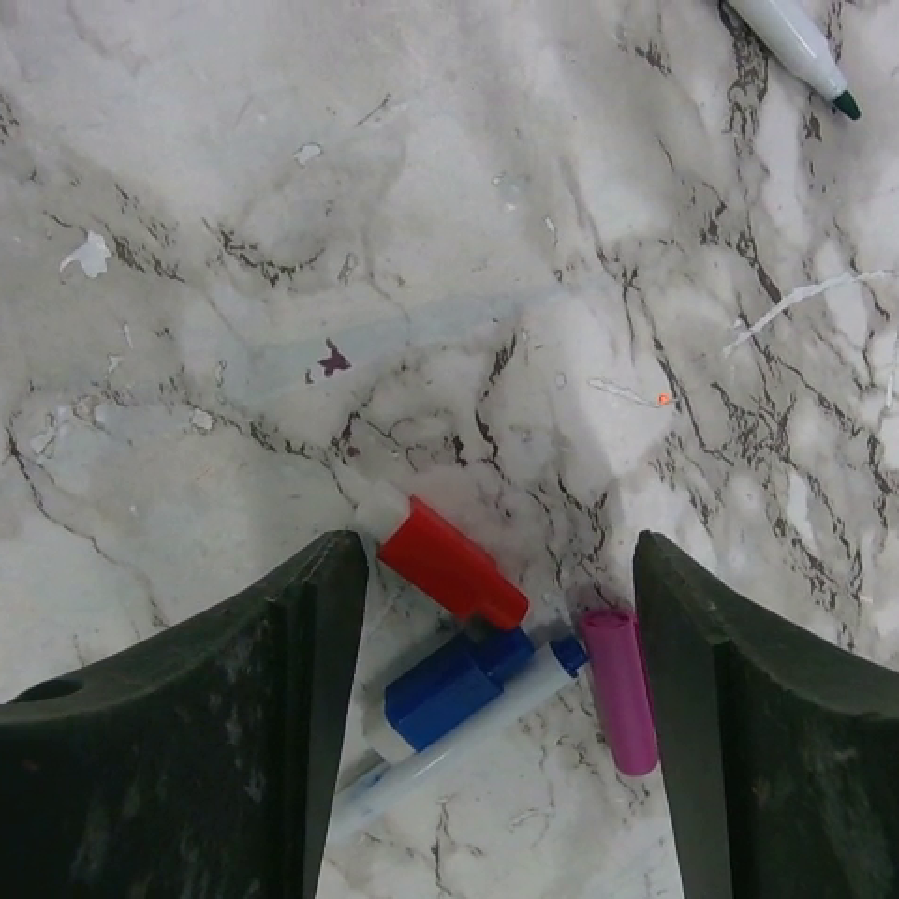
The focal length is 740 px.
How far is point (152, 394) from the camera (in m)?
0.141
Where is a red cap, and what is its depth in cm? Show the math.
Pixel: (426, 551)
Edges: (435, 600), (476, 545)
Size in the image = √((476 - 435)² + (600 - 545)²) = 69 px
Real size ≈ 1.4 cm
Depth = focal length × real size / size in the image = 740 × 1.4 / 69 = 15.0 cm
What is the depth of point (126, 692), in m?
0.071
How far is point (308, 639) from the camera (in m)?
0.109
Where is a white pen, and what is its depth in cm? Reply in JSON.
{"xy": [800, 57], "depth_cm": 13.7}
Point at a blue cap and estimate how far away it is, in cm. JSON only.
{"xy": [570, 654], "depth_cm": 16.3}
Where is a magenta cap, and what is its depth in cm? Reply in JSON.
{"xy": [613, 637], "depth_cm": 16.0}
